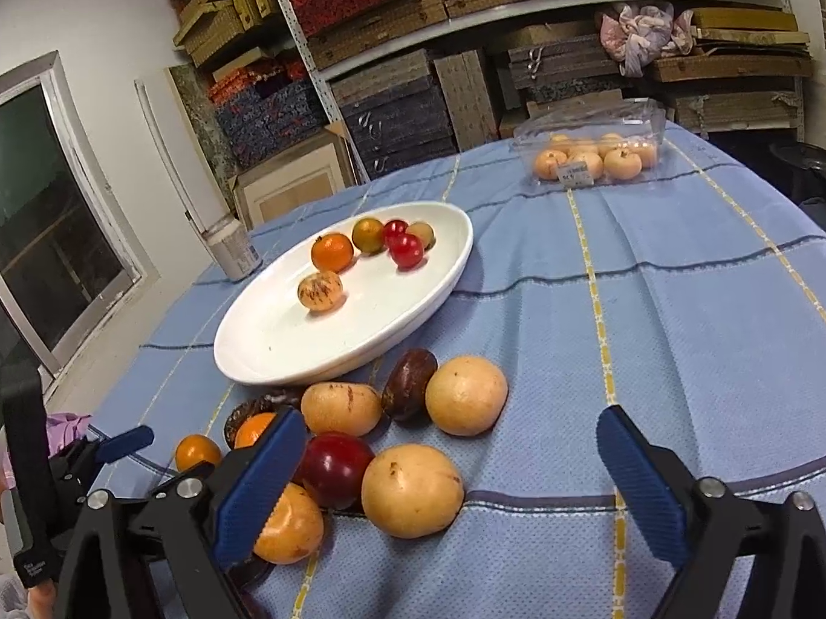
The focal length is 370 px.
### Sweeping the speckled tan fruit seen at (x=467, y=392) closer to the dark fruit seen at (x=333, y=465): fingers go on which side of the speckled tan fruit seen at (x=467, y=392), left or right, in the camera view?
Right.

### After turning the printed photo 180 degrees, which side of the dark fruit seen at (x=333, y=465) is the speckled tan fruit seen at (x=467, y=392) on, right or left?
Left.

